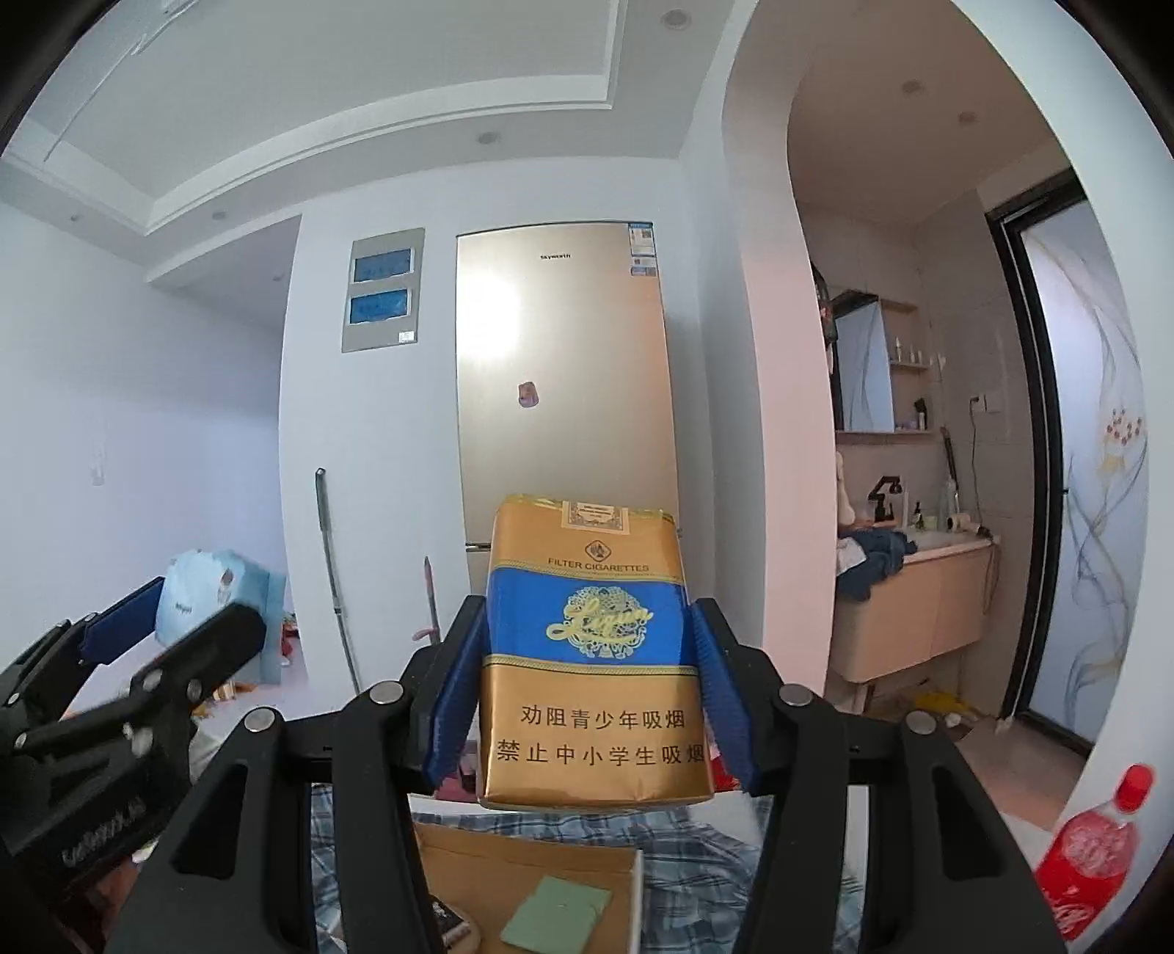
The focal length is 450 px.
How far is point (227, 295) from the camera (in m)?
2.05
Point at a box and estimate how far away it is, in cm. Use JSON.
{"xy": [478, 854], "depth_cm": 34.1}
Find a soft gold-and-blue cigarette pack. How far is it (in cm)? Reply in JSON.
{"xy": [593, 653], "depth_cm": 10.2}
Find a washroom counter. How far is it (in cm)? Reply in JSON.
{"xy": [924, 594], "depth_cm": 114.6}
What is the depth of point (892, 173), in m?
1.18
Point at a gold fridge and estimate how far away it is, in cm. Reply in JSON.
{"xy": [557, 381], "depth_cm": 105.0}
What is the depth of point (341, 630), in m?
1.56
